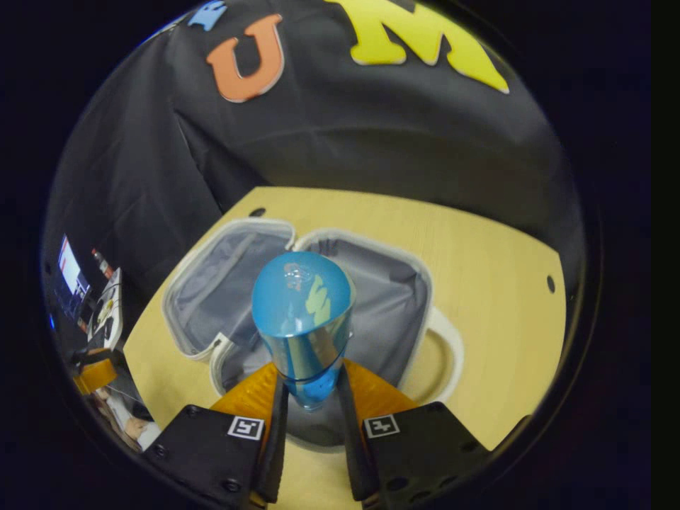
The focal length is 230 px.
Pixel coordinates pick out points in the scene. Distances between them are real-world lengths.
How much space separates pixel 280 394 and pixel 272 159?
25.00 inches

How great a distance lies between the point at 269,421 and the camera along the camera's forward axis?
68mm

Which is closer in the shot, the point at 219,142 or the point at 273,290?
the point at 273,290

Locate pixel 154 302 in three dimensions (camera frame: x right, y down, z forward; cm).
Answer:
(-41.5, 11.2, 39.3)

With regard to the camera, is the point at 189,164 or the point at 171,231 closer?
the point at 189,164

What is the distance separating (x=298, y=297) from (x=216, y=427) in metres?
0.07

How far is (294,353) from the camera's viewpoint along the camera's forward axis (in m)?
0.07

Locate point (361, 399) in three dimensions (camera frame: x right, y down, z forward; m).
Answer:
(0.013, 0.075, 0.088)

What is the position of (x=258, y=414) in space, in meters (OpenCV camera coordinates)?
(-0.032, 0.076, 0.072)

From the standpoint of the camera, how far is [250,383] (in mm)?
96

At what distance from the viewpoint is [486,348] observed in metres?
0.27

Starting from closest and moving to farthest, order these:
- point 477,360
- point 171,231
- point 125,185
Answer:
1. point 477,360
2. point 125,185
3. point 171,231

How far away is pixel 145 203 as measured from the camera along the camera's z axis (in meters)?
0.55

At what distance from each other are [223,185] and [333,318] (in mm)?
681

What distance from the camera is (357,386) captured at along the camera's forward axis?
10.0 cm

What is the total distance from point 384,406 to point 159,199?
0.81m

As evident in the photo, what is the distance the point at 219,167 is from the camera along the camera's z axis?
0.56 metres

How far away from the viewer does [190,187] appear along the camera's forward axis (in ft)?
1.87

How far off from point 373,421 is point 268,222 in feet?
1.42

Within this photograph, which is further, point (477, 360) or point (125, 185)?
point (125, 185)

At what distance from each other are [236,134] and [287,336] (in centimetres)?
63.1

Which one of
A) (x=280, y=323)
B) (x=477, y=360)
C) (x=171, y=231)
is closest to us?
(x=280, y=323)

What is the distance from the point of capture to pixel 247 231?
0.45 m
